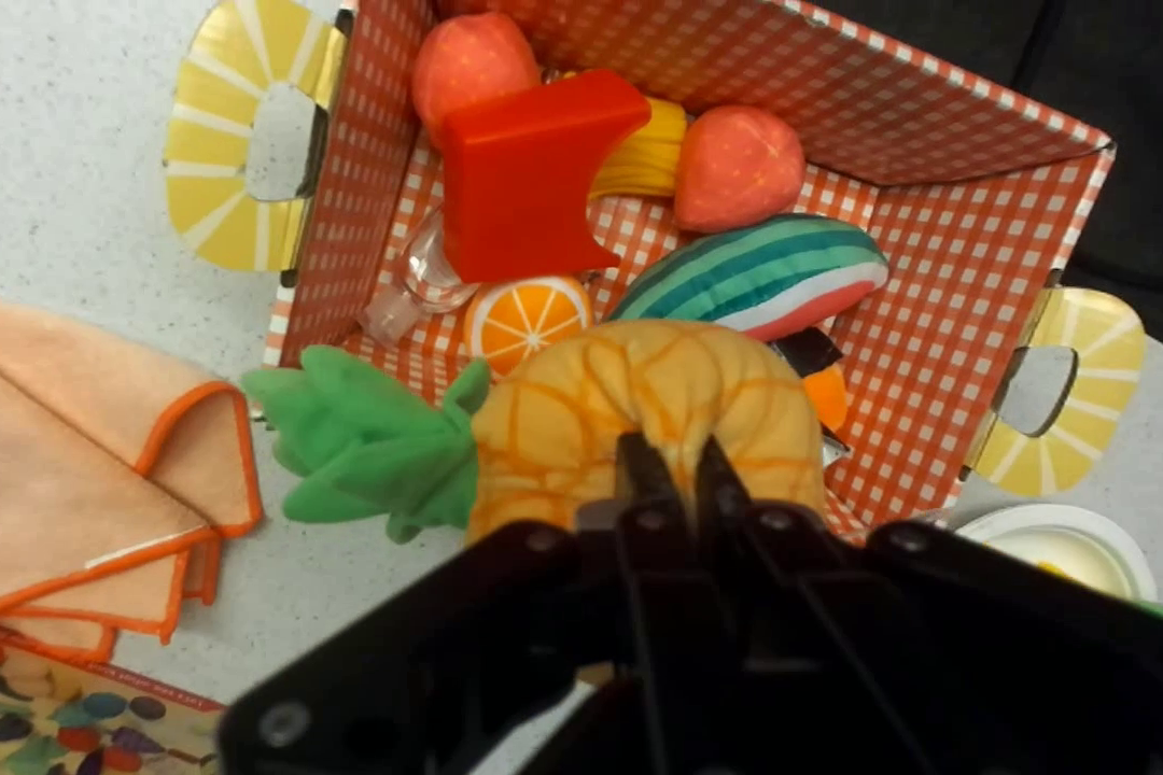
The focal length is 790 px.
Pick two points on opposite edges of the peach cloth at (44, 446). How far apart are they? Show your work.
Physical size ≈ 14.4 cm
Opposite edges: (26, 635), (58, 316)
Size in pixels = √((58 − 26)² + (635 − 316)²) = 321 px
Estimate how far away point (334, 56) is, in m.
0.23
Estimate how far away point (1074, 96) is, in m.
1.33
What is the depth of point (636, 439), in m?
0.16
